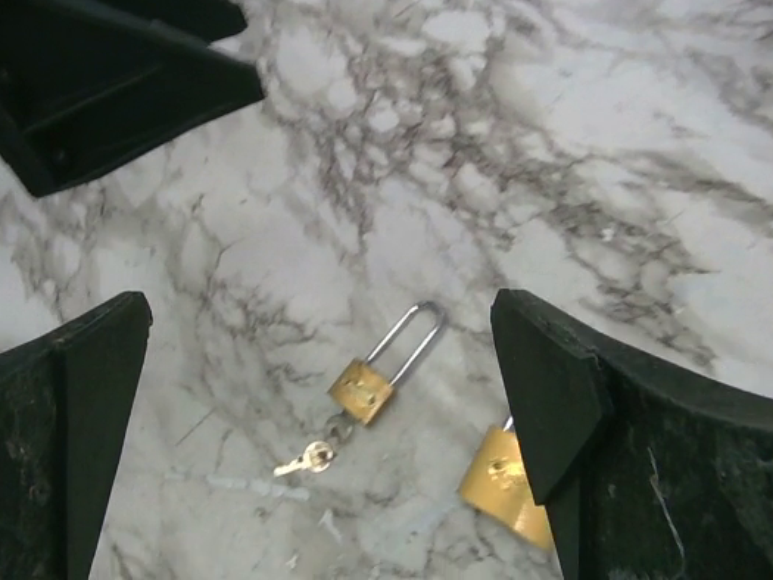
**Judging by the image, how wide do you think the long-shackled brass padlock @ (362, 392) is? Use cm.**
about 2.5cm

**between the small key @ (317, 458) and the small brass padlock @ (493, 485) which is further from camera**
the small key

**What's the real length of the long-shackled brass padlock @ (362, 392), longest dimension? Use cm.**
about 8.0cm

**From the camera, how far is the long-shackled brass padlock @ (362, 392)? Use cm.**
about 31.7cm

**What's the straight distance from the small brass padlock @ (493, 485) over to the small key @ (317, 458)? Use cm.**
about 9.7cm

